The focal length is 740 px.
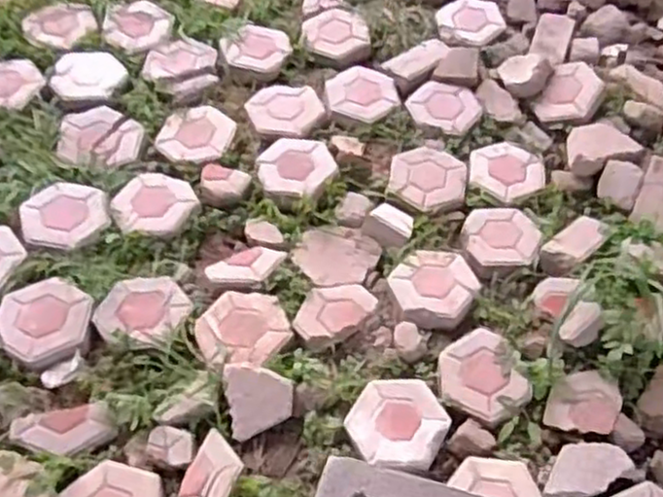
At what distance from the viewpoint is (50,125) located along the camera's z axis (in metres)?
2.107

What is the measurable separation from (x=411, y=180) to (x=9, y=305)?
100.0 cm

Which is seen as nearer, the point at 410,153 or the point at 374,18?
the point at 410,153

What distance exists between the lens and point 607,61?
2142mm

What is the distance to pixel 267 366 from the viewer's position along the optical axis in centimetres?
159.5

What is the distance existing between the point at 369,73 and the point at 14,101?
0.981 metres

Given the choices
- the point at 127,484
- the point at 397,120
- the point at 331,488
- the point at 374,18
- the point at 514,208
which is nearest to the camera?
the point at 331,488

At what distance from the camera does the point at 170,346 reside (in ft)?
5.476

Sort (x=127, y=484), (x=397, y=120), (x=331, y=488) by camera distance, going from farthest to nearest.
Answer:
(x=397, y=120) → (x=127, y=484) → (x=331, y=488)

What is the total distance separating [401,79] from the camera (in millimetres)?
2157

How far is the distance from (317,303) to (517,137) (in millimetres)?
755

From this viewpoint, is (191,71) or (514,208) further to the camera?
(191,71)

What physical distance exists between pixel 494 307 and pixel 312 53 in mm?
987

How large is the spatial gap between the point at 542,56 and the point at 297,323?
1.088 meters

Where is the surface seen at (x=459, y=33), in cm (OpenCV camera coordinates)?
(38.9, -64.5, 224.6)

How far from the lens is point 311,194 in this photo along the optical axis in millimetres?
1892

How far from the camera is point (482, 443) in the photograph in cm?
150.8

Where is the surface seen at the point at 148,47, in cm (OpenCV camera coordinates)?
(-51.8, -57.4, 225.2)

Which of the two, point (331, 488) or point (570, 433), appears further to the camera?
point (570, 433)

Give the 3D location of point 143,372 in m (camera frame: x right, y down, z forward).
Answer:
(-0.401, 0.271, 1.637)

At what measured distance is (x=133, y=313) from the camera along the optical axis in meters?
1.728

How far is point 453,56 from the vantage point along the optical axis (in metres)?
2.179

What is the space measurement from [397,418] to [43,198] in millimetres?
1057
